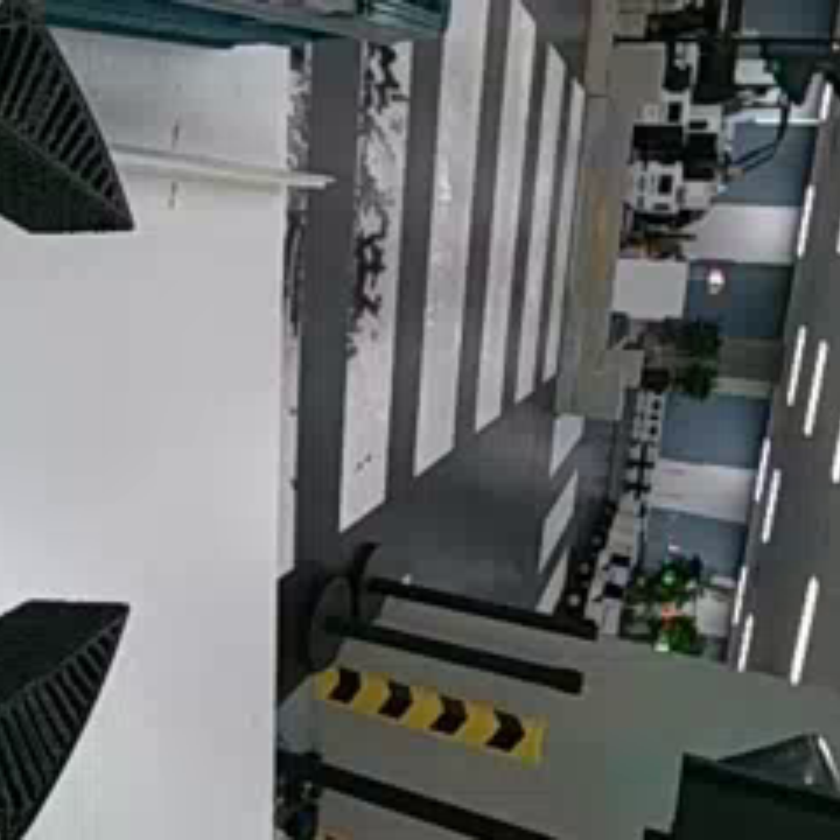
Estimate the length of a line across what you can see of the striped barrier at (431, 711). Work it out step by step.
True span ≈ 78.6 cm
Opposite edges: (316, 677), (541, 744)
Apparent span = √((541 − 316)² + (744 − 677)²) = 235 px
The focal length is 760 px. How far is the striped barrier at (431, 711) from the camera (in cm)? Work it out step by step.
Distance from the camera = focal length × true span / apparent span = 760 × 78.6 / 235 = 254.2 cm
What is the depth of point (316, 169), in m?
2.170
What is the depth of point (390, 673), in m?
2.749
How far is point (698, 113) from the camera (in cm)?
886.9
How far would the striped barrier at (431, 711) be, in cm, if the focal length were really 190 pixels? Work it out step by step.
Distance from the camera = focal length × true span / apparent span = 190 × 78.6 / 235 = 63.5 cm
